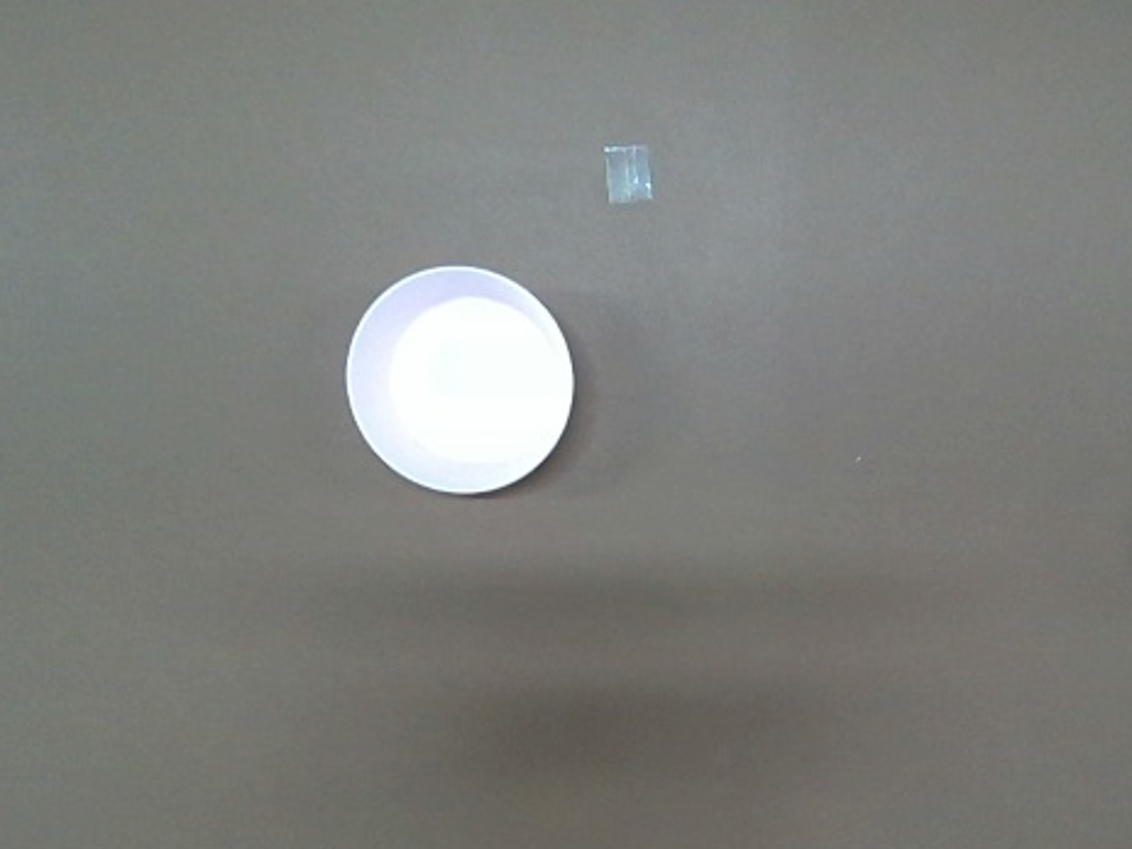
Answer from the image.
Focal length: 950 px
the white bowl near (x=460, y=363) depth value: 54 cm
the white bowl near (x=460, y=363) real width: 12 cm
